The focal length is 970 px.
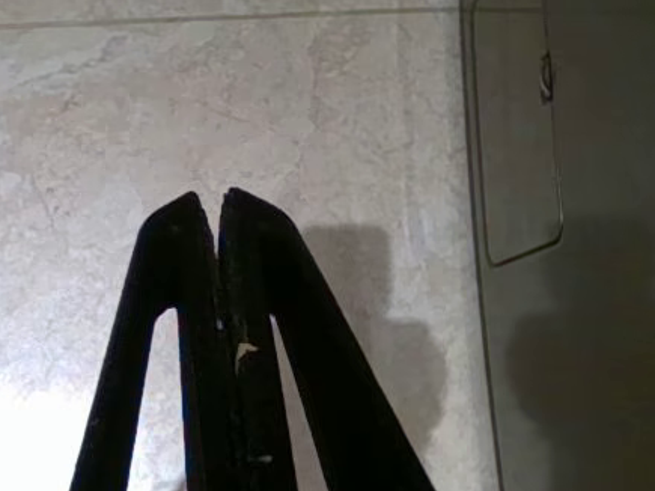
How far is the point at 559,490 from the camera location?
1.709ft

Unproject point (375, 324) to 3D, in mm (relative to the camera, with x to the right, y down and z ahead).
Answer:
(27, 49, 624)

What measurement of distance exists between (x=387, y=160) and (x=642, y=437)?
262 mm

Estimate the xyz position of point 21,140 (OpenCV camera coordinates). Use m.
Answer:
(-0.194, -0.067, 0.599)

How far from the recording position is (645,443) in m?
0.431

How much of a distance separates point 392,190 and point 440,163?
1.40 inches

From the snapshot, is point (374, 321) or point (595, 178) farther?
point (374, 321)

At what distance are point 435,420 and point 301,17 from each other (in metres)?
0.269

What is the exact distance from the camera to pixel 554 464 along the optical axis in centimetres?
52.7

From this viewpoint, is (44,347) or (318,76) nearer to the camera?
(44,347)

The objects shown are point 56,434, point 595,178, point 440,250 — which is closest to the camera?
point 595,178

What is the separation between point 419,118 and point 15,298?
280 mm

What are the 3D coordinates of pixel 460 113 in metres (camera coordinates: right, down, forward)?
(0.081, -0.084, 0.648)

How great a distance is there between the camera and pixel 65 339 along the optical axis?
588mm

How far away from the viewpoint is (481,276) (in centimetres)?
62.1

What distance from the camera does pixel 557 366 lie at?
1.686ft

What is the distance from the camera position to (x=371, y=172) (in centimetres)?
63.4

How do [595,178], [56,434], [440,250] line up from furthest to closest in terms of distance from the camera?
[440,250], [56,434], [595,178]

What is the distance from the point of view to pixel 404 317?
24.63 inches

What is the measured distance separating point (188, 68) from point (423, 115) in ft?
0.500

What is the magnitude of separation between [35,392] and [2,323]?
0.048 metres

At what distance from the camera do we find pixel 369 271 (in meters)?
0.626
